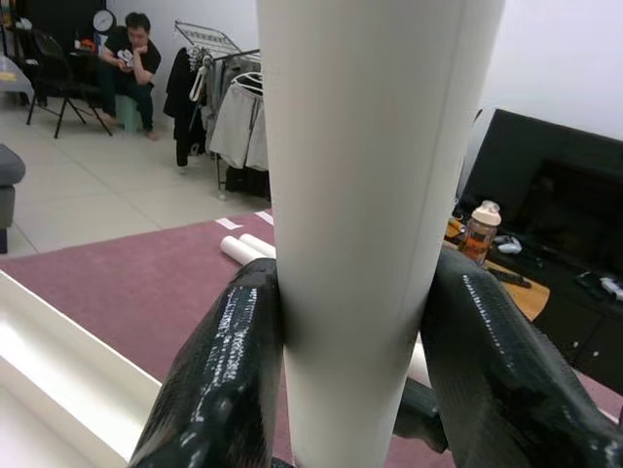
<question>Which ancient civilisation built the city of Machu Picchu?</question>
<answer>The Inca civilisation</answer>
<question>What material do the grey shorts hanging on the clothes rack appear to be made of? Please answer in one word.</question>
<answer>Fabric</answer>
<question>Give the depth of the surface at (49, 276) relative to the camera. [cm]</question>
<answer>About 50.3 cm from the camera.</answer>
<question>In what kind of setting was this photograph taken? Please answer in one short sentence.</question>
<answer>The photograph was taken in an indoor room with a tiled floor.</answer>
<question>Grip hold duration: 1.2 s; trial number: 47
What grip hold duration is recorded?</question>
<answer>1.2 s</answer>
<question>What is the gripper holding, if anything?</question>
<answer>A white cylindrical object</answer>
